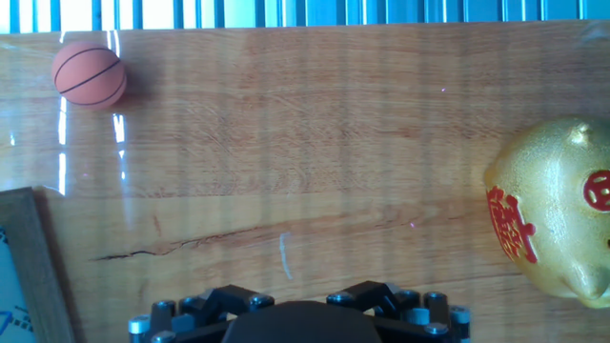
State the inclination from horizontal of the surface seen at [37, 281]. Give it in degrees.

Roughly 46 degrees.

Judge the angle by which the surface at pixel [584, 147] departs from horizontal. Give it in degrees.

Roughly 33 degrees.

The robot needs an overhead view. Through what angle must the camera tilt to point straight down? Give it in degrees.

Roughly 1 degree.

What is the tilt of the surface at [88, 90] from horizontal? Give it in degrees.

Roughly 33 degrees.

